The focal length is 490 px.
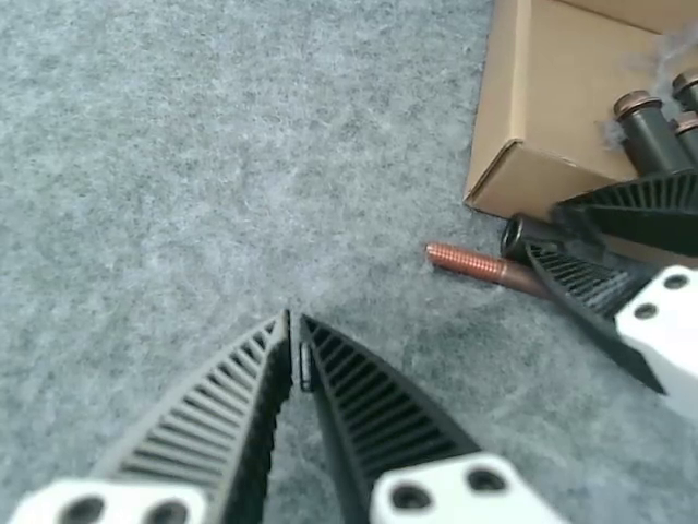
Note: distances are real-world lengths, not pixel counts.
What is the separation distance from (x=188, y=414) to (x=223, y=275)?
0.088 metres

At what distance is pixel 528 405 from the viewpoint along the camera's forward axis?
17.3cm

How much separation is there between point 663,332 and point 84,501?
0.447ft

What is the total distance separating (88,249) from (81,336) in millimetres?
32

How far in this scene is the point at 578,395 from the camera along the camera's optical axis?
0.177 m

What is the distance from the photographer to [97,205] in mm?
183

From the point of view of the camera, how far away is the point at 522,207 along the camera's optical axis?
8.01 inches

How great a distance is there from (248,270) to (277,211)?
0.090 feet

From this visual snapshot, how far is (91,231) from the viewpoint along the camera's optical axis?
0.179 meters

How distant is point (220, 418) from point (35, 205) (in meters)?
0.134

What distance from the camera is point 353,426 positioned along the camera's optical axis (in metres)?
0.093

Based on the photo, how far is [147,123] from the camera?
0.653ft

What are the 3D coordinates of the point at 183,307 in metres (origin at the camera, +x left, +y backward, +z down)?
(0.057, -0.171, 0.014)

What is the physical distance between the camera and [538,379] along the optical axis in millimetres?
178

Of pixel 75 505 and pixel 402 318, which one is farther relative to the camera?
pixel 402 318

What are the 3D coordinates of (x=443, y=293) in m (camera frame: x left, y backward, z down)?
(-0.036, -0.188, 0.010)

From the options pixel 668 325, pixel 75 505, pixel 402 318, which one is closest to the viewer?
pixel 75 505

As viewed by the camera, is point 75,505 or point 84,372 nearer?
point 75,505

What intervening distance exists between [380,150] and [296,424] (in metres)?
0.120

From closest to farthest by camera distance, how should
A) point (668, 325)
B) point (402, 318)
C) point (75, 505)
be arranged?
1. point (75, 505)
2. point (668, 325)
3. point (402, 318)

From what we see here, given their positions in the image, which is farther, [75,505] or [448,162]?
[448,162]

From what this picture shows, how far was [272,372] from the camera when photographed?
0.112m

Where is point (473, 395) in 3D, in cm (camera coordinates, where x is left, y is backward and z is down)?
(-4.4, -17.2, 4.5)
